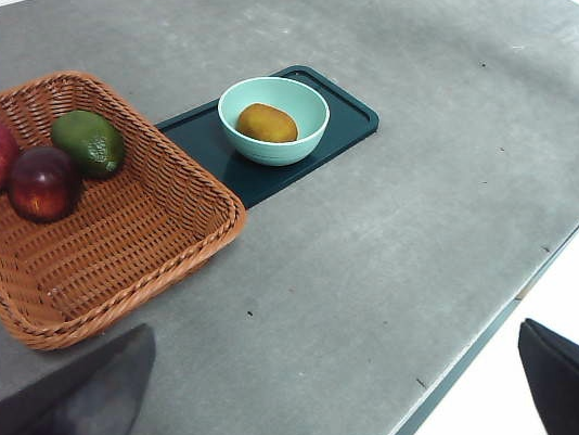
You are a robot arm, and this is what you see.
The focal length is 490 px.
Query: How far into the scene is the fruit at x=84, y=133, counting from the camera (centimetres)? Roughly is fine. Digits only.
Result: 47
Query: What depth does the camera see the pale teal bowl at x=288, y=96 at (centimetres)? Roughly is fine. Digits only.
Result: 59
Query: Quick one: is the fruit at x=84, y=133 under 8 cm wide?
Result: Yes.
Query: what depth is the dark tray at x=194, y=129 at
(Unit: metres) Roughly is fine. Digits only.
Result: 0.59
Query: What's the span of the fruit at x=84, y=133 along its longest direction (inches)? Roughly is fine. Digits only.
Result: 3
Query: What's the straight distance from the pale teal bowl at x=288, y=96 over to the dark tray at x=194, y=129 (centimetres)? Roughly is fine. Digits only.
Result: 12
